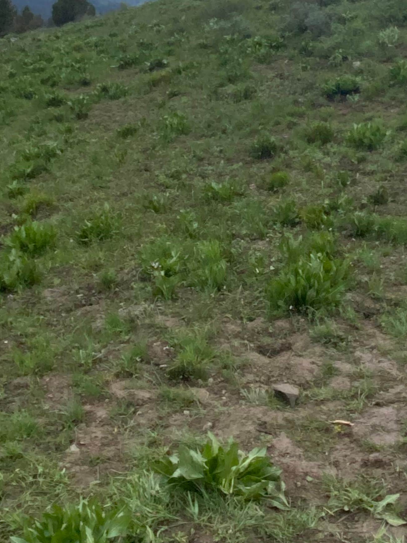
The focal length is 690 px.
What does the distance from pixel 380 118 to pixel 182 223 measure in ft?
16.6

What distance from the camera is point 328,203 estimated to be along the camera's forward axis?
30.3 feet

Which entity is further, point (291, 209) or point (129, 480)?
point (291, 209)

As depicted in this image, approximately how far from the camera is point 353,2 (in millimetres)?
20012

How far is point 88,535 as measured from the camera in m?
4.07

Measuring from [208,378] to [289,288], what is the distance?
1.44 m

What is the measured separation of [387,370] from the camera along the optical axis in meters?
5.87

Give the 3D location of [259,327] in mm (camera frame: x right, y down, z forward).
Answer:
(565, 548, 6841)

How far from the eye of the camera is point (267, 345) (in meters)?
6.51

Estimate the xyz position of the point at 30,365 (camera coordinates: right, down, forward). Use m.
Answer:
(-1.53, 0.82, 6.43)

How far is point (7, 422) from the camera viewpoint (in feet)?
18.5

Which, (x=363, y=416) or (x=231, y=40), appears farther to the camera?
(x=231, y=40)

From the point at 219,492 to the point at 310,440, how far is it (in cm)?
92

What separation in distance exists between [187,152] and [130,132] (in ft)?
6.99

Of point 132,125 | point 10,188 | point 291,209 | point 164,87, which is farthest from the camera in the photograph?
point 164,87

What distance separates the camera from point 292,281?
7.01 m

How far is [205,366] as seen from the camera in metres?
6.20

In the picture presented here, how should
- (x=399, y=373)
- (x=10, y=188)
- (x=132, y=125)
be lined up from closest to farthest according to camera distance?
(x=399, y=373)
(x=10, y=188)
(x=132, y=125)

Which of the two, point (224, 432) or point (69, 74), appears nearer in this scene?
point (224, 432)

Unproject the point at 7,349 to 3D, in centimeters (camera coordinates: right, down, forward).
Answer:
(-184, 72, 687)

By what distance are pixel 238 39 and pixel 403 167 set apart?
1105 cm

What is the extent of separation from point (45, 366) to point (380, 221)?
440 centimetres

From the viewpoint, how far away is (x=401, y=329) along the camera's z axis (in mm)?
6363
